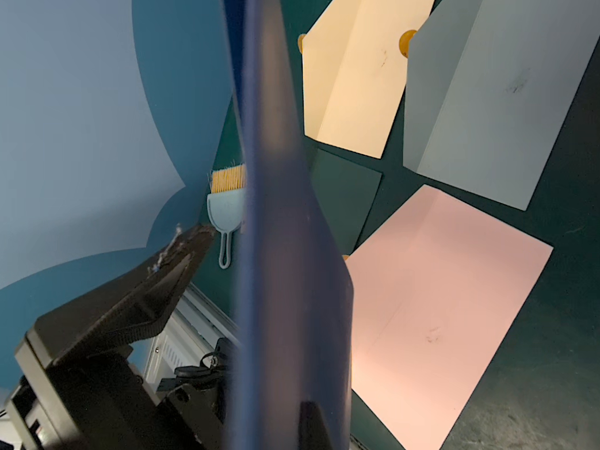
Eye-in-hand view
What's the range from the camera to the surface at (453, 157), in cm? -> The surface at (453, 157) sits about 39.3 cm away.
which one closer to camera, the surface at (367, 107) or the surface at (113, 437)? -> The surface at (113, 437) is nearer the lens.
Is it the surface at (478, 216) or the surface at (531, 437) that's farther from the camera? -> The surface at (478, 216) is more distant.
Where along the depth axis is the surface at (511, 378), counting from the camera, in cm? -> 33.4 cm, roughly.
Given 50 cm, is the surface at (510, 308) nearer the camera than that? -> Yes
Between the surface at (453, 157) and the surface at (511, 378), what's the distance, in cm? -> My estimate is 19.2 cm.
